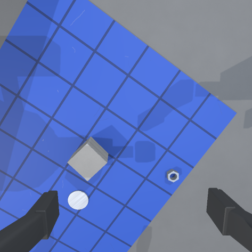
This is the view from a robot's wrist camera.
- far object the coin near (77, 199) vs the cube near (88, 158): The coin.
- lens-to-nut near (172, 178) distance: 23 cm.
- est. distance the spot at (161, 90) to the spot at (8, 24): 18 cm.
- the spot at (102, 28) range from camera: 20 cm.
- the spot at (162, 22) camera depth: 20 cm.
